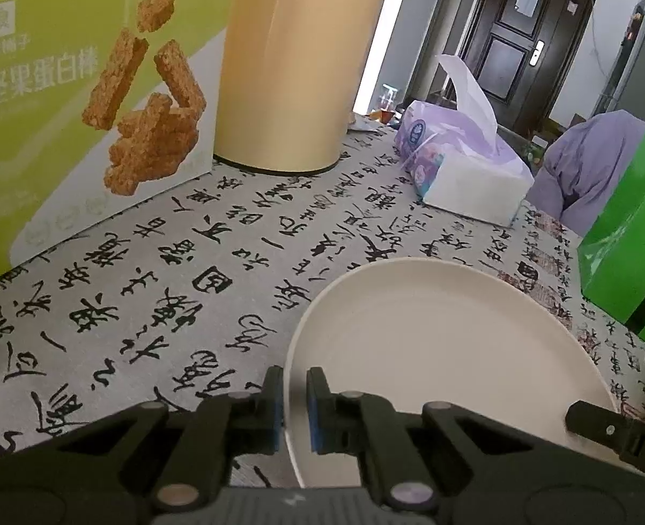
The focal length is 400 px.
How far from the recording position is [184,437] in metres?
0.077

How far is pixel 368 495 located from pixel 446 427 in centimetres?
3.2

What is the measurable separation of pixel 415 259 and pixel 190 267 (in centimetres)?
13.5

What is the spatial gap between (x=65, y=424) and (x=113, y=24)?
204mm

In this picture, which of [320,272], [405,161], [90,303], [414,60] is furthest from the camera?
[414,60]

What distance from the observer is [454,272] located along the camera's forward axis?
242mm

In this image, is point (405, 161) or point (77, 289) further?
point (405, 161)

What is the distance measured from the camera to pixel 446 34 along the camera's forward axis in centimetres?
350.2

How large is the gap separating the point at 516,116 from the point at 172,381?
16.408ft

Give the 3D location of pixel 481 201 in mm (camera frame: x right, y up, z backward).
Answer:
(154, 60, -364)

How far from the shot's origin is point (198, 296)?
21.6 centimetres

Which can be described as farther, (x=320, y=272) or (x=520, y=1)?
(x=520, y=1)

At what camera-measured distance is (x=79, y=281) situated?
19.9 cm

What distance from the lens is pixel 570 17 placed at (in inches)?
128.31

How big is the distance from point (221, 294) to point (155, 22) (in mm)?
168

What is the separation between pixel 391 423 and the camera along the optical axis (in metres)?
0.089

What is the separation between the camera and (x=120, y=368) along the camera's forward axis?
6.65 inches

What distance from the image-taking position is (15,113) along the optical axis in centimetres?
14.5

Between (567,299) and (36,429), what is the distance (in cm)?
40.5

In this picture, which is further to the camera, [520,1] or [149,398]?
[520,1]

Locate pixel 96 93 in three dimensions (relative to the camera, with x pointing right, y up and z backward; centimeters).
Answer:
(-12.4, 9.6, -18.4)

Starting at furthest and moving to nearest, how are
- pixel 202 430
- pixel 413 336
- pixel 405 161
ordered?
pixel 405 161 > pixel 413 336 > pixel 202 430

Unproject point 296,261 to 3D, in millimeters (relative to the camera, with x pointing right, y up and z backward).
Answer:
(-17, 1, -260)
